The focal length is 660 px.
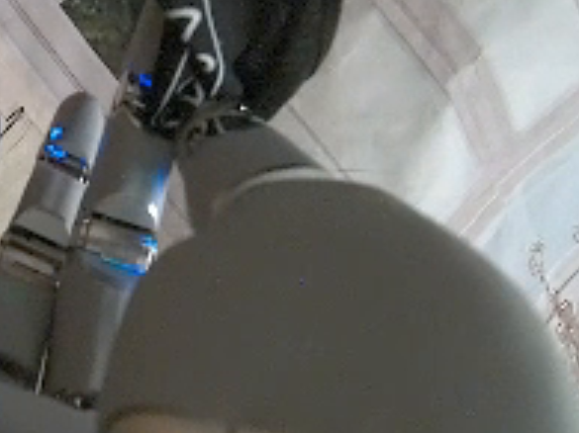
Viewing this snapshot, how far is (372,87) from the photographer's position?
1.602ft

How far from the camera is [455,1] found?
1.652 feet

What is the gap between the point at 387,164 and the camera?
496 mm

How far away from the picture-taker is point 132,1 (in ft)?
1.486

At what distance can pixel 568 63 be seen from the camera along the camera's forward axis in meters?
0.555

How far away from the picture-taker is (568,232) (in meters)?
0.621

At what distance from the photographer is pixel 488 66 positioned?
518 mm

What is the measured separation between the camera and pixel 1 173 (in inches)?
16.40
